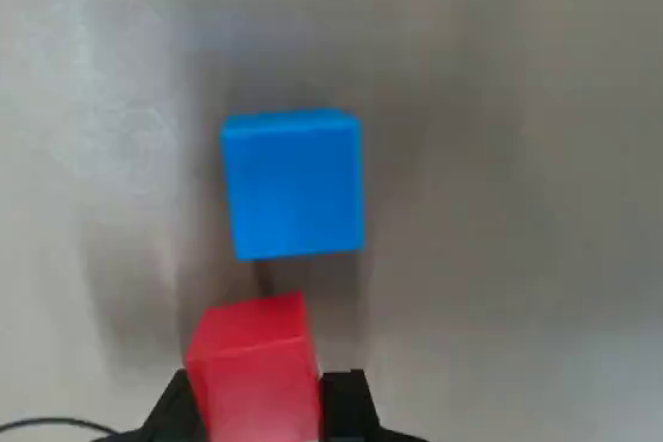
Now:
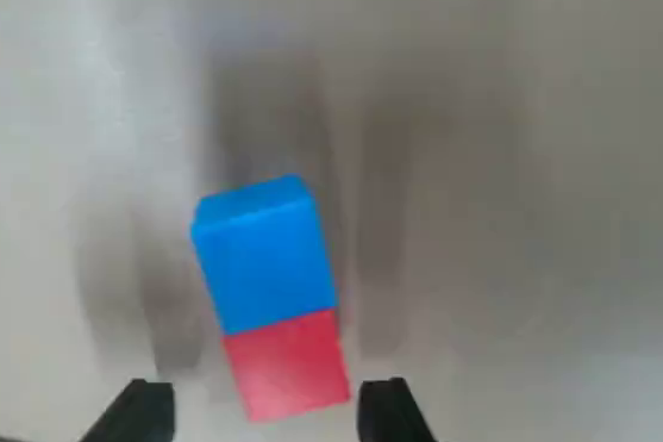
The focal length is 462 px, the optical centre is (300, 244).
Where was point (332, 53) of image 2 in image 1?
out of view
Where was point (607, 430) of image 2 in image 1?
[610, 412]
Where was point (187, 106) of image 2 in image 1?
[178, 32]
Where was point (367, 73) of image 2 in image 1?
[376, 5]
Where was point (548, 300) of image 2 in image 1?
[557, 269]
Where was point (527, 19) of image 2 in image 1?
out of view
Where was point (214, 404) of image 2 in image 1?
hidden
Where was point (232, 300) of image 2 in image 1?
moved
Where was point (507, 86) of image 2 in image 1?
[526, 28]
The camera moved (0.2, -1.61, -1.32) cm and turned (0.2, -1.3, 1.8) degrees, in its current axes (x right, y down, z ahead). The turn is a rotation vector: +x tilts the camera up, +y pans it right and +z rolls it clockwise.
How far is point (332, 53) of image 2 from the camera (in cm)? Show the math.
Match in image 1: out of view, so can't triangulate
Depth ≈ 14.6 cm
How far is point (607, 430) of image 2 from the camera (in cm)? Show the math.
Match in image 1: (610, 412)
Lens distortion: small
Corrected for the turn = (610, 412) rotated by (-0.2, 1.3, -1.8) degrees = (631, 406)
Parallax in x = 631 − 607 = 24 px
Pixels from centre = 631 − 300 = 331 px
Depth = (focal length × move right − pixels from centre × move ahead) ÷ parallax = (462 × 0.2 − 331 × (-1.32)) ÷ 24 = (92.4 − (-436.92)) ÷ 24 = 529.32 ÷ 24 = 22.1 cm
